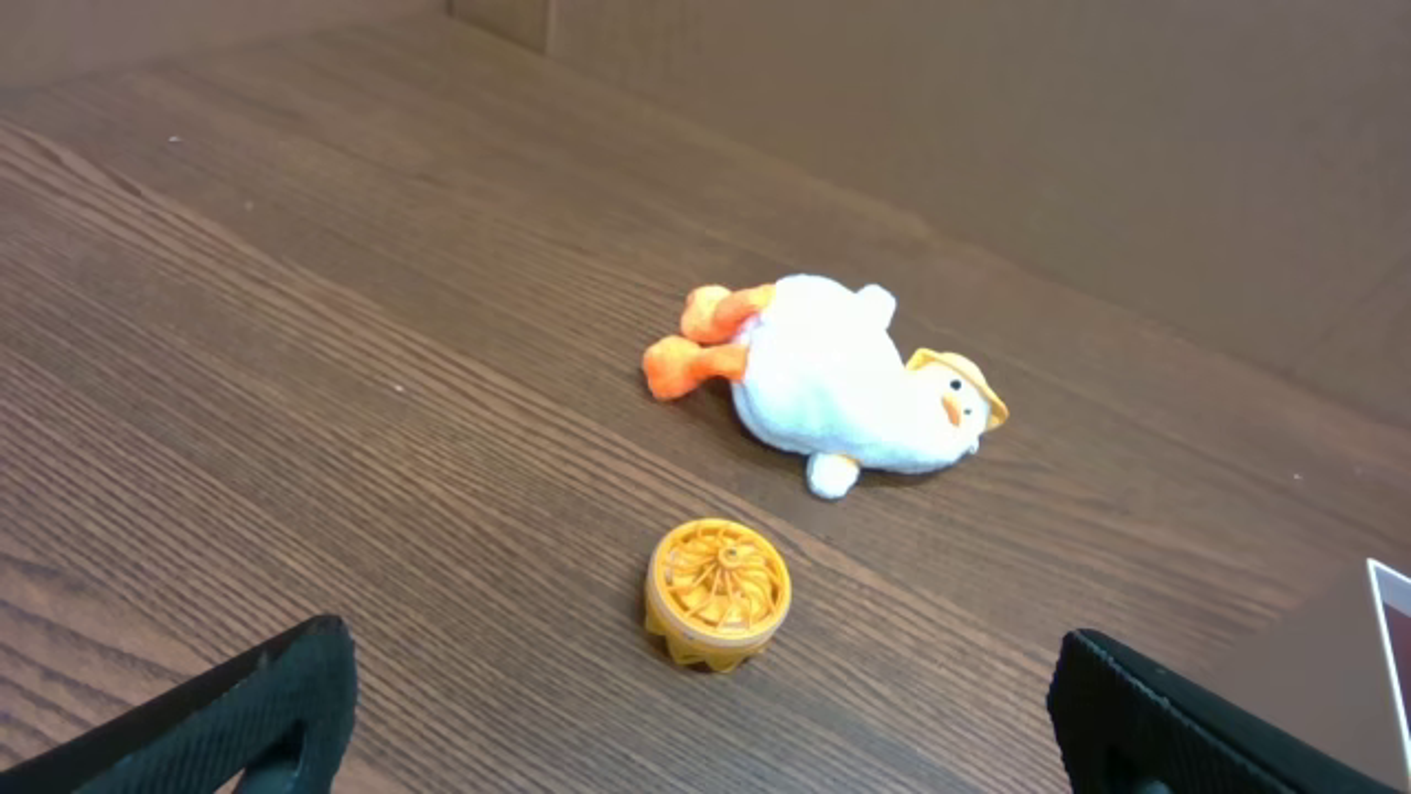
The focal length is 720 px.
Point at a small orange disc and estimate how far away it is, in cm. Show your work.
Location: (717, 594)
Endpoints: (717, 519), (717, 671)
Apparent span = 671 − 519 = 152 px
Real span ≈ 5.4 cm
Distance = focal length × real span ÷ apparent span = 720 × 5.4 ÷ 152 = 25.6 cm
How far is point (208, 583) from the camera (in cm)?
23.1
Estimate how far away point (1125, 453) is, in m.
0.417
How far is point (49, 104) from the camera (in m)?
0.405
